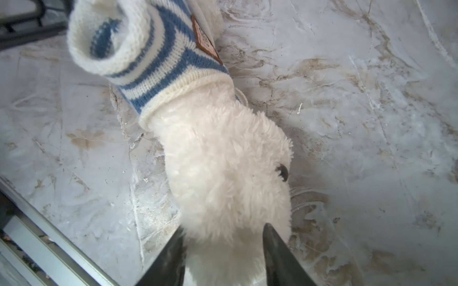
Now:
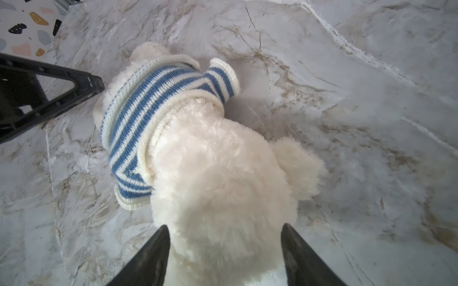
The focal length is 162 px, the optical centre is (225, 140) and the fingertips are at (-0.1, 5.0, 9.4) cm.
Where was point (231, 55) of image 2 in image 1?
[341, 6]
